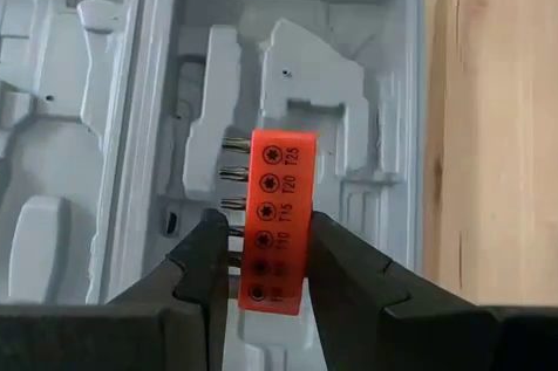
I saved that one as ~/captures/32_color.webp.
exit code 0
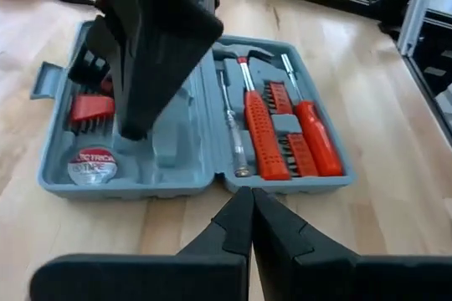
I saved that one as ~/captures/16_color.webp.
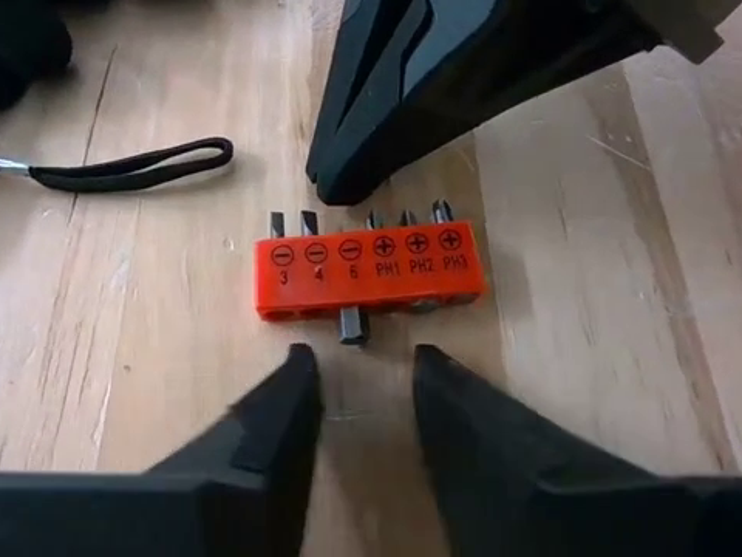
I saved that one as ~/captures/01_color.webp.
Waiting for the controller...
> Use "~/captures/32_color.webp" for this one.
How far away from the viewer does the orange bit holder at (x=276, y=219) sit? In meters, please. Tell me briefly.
Roughly 0.094 m from the viewpoint.
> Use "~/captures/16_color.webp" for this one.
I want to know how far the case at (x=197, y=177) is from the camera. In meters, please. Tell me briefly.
Approximately 0.216 m.
